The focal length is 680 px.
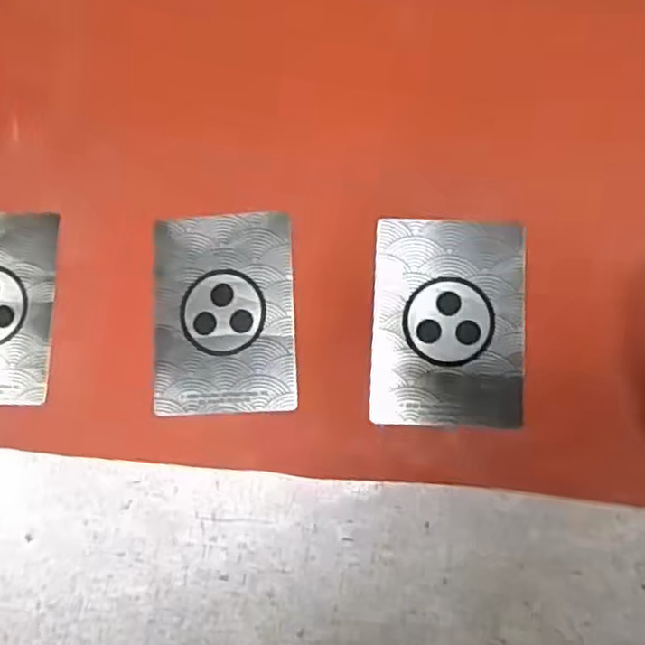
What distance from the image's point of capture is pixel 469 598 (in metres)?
0.279

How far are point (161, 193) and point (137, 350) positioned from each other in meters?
0.073

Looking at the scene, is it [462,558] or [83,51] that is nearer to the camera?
[462,558]

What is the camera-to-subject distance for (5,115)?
0.322m

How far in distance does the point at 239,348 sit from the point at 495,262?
115 millimetres

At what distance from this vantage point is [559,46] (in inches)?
11.24

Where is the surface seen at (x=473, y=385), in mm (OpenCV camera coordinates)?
(63, 26, 283)

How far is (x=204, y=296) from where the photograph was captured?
0.299 m

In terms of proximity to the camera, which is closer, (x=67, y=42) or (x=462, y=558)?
(x=462, y=558)

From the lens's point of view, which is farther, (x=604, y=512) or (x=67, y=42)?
(x=67, y=42)

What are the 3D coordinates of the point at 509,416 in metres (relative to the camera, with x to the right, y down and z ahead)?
(0.077, 0.039, 0.279)

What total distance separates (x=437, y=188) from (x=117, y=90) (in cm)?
15.7

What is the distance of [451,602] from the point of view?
0.280 m

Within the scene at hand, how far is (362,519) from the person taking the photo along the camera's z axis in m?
0.288

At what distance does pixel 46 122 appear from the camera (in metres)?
0.320

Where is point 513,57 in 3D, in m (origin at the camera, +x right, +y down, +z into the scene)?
(0.081, -0.113, 0.288)

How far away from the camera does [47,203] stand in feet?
1.038

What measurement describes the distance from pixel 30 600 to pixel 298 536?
4.77 inches

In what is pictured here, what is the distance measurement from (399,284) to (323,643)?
154 millimetres

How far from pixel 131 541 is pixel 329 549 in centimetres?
8.7

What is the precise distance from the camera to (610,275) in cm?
27.8
